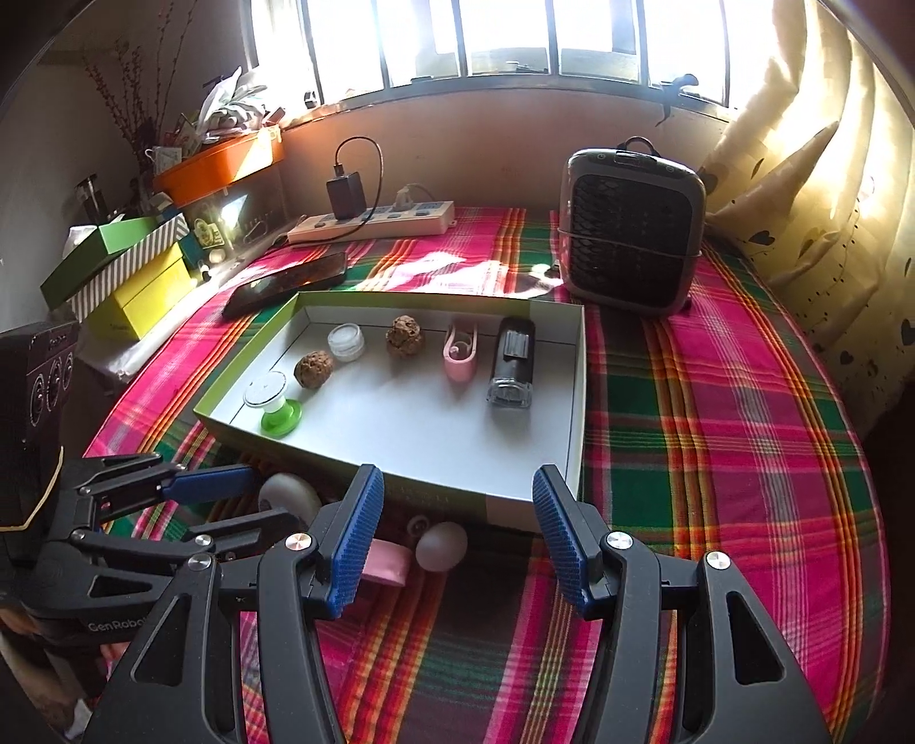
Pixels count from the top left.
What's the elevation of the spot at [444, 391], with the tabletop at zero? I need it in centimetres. 0.0 cm.
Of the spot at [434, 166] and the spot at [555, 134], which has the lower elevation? The spot at [434, 166].
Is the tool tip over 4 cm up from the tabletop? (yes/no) Yes.
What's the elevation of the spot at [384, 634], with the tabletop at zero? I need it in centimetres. 0.0 cm.
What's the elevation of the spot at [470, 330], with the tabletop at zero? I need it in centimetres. 1.9 cm.
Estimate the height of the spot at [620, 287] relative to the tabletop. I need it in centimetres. 2.8 cm.
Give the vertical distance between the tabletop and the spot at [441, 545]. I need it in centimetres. 2.2 cm.
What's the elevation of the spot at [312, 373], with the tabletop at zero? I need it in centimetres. 2.0 cm.
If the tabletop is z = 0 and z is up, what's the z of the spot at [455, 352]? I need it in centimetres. 1.8 cm.
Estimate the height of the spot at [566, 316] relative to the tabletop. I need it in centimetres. 2.8 cm.
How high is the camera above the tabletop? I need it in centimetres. 17.0 cm.
